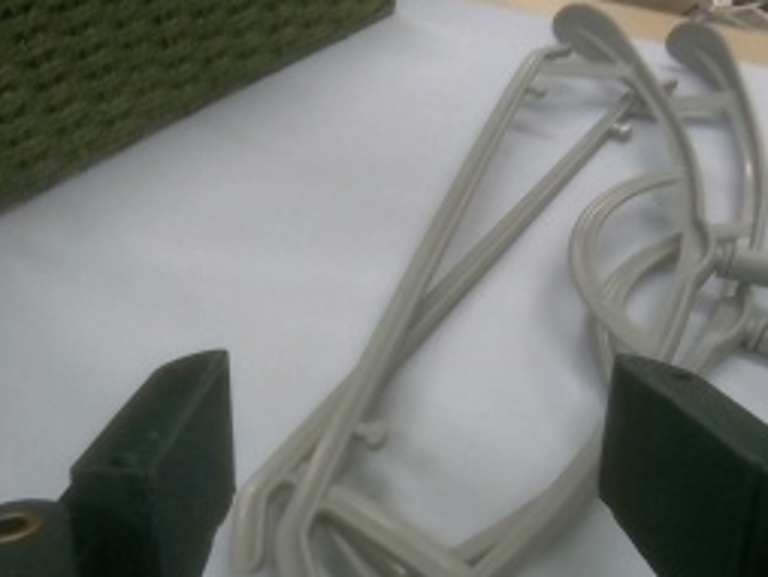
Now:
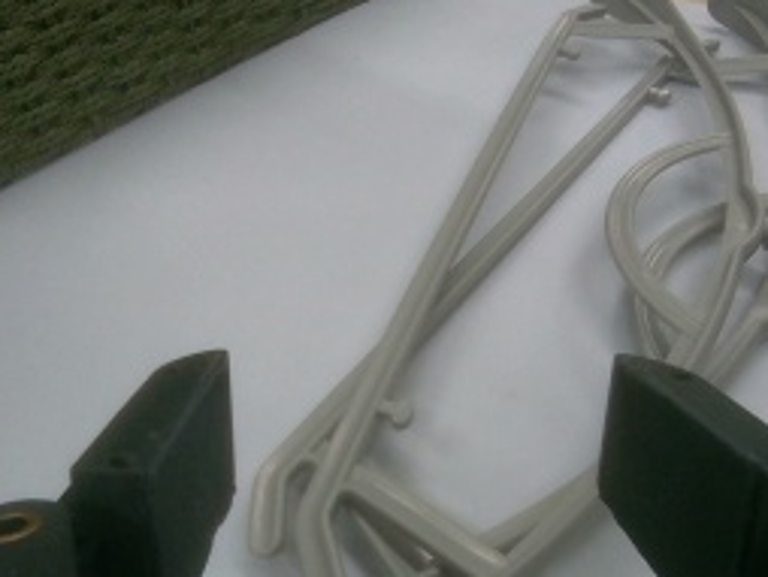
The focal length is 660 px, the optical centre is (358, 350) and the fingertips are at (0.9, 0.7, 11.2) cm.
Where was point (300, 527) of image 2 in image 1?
[280, 544]
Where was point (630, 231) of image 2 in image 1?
[592, 260]
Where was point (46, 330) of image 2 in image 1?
[34, 358]
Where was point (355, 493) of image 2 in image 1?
[332, 512]
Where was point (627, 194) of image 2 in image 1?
[590, 225]
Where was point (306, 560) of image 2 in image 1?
[286, 575]
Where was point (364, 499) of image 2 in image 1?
[340, 517]
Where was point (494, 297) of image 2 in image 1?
[464, 324]
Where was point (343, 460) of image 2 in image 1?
[320, 480]
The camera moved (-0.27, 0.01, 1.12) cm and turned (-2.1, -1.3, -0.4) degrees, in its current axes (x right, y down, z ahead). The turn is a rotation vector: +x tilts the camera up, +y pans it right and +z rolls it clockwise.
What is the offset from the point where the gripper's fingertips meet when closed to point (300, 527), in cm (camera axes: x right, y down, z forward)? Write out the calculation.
In image 1: (280, 544)
Lens distortion: small
Without the rotation = (280, 544) rotated by (2.1, 1.3, 0.4) degrees = (295, 517)
Shift in y = 517 - 527 = -10 px
Pixels from centre = 517 - 350 = 167 px
Depth = (focal length × move down - pixels from centre × move ahead) / shift = (660 × 0.01 - 167 × 1.12) / (-10) = (6.6 - 187.04) / (-10) = -180.44 / (-10) = 18.0 cm
Right of the camera = (x - centre x) × depth / focal length = (300 - 358) × 18.0 / 660 = -1.6 cm
Down from the camera = (y - centre y) × depth / focal length = (527 - 350) × 18.0 / 660 = 4.8 cm
Offset = (right, down, depth) - fingertips = (-1.6, 4.8, 18.0) - (0.9, 0.7, 11.2) = (-2.5, 4.1, 6.8) cm
Is that point where the fingertips would close? no
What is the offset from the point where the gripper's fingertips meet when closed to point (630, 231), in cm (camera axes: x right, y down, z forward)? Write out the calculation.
In image 1: (592, 260)
Lens distortion: small
Without the rotation = (592, 260) rotated by (2.1, 1.3, 0.4) degrees = (611, 236)
Shift in x = 611 - 630 = -19 px
Pixels from centre = 611 - 358 = 253 px
Depth = (focal length × move right - pixels from centre × move ahead) / shift = (660 × (-0.27) - 253 × 1.12) / (-19) = (-178.2 - 283.36) / (-19) = -461.56 / (-19) = 24.3 cm
Right of the camera = (x - centre x) × depth / focal length = (630 - 358) × 24.3 / 660 = 10.0 cm
Down from the camera = (y - centre y) × depth / focal length = (231 - 350) × 24.3 / 660 = -4.4 cm
Offset = (right, down, depth) - fingertips = (10.0, -4.4, 24.3) - (0.9, 0.7, 11.2) = (9.1, -5.1, 13.1) cm
Is that point where the fingertips would close? no
